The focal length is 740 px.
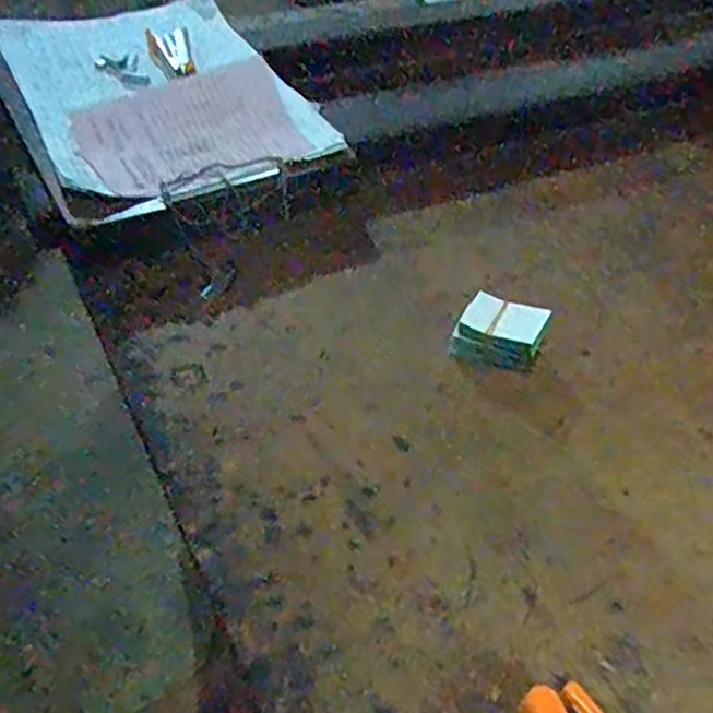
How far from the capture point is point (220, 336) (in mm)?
524

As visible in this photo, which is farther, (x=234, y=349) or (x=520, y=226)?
(x=520, y=226)

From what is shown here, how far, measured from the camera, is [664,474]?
461 millimetres

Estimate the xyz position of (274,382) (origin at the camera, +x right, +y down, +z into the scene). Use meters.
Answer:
(-0.054, 0.017, 0.494)

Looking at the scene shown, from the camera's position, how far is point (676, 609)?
0.391 metres

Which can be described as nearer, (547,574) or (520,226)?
(547,574)

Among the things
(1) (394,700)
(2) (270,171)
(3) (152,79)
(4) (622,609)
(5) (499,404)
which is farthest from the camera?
(3) (152,79)

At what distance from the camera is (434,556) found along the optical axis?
1.330ft

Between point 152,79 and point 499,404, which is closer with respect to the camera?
point 499,404

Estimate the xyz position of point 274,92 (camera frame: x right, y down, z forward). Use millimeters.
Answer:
(-73, -234, 661)

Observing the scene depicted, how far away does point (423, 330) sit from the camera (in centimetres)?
53.4

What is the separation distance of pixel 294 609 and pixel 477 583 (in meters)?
0.098

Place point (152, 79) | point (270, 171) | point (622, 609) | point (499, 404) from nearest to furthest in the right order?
1. point (622, 609)
2. point (499, 404)
3. point (270, 171)
4. point (152, 79)

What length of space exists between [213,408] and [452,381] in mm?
159

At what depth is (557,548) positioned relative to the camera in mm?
414

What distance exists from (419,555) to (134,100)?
0.463 metres

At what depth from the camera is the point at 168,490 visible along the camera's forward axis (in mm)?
425

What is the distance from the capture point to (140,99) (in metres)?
0.644

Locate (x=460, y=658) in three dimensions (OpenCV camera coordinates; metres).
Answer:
(0.051, 0.150, 0.368)

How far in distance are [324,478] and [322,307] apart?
0.156 meters

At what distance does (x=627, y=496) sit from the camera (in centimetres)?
44.5

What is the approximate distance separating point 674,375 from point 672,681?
0.231 m

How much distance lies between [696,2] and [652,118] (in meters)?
0.347
